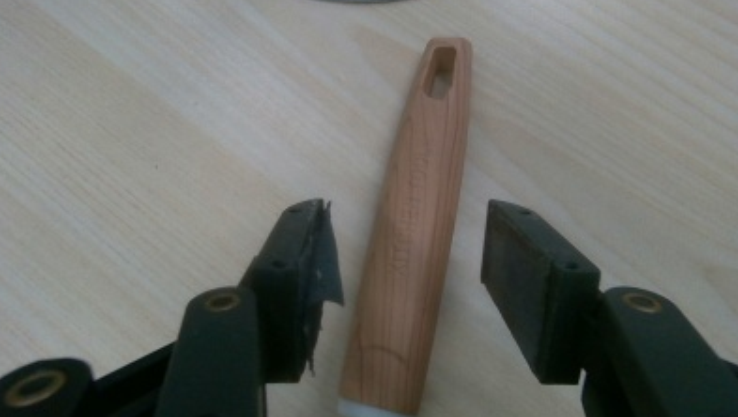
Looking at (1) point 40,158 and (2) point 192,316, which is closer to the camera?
(2) point 192,316

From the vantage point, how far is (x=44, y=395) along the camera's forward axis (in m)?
0.050

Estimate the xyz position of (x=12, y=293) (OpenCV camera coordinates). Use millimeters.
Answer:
(-116, 28, 132)

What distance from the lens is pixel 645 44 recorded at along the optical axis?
0.506ft

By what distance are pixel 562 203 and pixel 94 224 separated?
0.160m

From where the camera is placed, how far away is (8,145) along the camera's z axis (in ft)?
0.464

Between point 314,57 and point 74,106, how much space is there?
8.8cm

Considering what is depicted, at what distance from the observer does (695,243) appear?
0.459 ft

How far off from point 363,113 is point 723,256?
134 mm

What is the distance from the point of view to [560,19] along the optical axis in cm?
15.5

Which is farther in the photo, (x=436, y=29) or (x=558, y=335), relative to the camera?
(x=436, y=29)

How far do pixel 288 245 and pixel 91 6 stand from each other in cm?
14.4

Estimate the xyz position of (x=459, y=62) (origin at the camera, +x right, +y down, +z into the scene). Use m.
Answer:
(0.031, -0.050, 0.139)

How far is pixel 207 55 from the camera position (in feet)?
0.491

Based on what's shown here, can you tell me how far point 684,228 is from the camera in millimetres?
141

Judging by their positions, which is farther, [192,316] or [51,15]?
[51,15]

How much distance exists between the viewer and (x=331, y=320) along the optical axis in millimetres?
132

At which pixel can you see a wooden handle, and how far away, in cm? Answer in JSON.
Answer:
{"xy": [412, 231], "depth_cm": 12.1}
